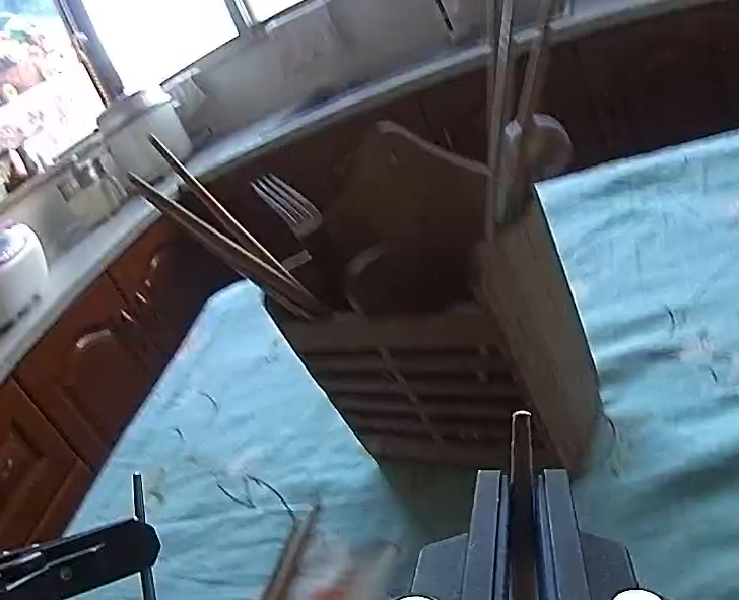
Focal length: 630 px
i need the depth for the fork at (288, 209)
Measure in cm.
Somewhere near 36.3 cm.

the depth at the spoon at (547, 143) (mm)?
I'd estimate 276 mm.

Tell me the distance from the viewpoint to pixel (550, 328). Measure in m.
0.283 m, roughly.

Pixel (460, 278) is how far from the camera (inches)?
The depth is 11.6 in.

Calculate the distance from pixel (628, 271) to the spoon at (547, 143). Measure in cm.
It comes to 18.7 cm.

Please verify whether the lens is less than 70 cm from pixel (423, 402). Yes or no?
yes

